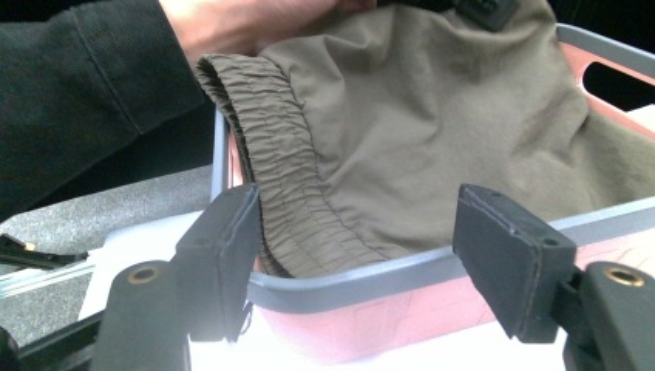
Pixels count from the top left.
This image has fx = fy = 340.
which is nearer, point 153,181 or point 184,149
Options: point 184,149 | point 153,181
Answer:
point 184,149
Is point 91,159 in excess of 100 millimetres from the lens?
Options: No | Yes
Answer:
Yes
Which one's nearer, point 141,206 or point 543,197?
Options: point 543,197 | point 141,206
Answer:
point 543,197
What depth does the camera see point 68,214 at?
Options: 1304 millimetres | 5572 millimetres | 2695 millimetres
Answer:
1304 millimetres
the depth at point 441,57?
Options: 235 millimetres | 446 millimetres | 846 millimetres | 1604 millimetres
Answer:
235 millimetres
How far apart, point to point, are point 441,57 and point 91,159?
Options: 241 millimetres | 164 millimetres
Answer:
241 millimetres
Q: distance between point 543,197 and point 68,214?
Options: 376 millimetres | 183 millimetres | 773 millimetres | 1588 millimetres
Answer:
1588 millimetres
